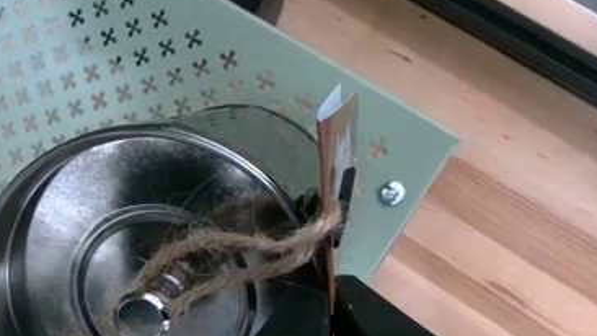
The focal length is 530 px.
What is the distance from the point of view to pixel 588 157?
1.044 ft

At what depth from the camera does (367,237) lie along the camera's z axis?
0.197 m

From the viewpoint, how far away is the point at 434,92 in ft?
1.093

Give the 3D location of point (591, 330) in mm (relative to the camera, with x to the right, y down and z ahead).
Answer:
(179, 100, 322)

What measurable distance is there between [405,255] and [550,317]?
0.314 feet

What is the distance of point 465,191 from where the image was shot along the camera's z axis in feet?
1.092

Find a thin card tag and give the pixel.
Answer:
[331, 237]

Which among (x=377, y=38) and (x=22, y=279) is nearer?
(x=22, y=279)

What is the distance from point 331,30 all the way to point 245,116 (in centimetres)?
16.4

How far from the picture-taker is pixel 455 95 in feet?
1.086

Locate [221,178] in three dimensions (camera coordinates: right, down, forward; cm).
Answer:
(-2.0, 0.3, 13.5)

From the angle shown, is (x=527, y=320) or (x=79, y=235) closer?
(x=79, y=235)

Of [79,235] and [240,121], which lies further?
[240,121]

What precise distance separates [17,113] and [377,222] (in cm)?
15.6

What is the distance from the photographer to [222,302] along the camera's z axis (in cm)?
12.7

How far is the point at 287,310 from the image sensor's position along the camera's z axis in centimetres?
8.5

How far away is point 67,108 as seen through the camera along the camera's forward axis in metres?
0.215

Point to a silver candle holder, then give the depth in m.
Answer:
[137, 300], 0.118 m

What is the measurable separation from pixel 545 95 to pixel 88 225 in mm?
278
